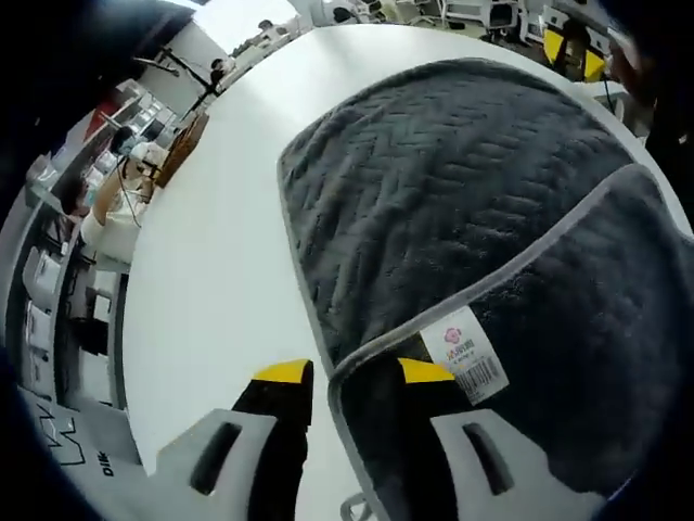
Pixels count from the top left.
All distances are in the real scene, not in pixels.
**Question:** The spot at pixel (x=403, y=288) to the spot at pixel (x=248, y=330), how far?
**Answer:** Roughly 136 mm

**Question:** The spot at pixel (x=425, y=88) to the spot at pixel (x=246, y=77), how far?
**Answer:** Roughly 1181 mm

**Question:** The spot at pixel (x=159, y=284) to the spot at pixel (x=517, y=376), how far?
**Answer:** Roughly 508 mm

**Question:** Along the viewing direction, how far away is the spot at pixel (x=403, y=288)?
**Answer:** Roughly 131 mm

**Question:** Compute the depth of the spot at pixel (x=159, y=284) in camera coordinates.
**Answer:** Roughly 322 mm

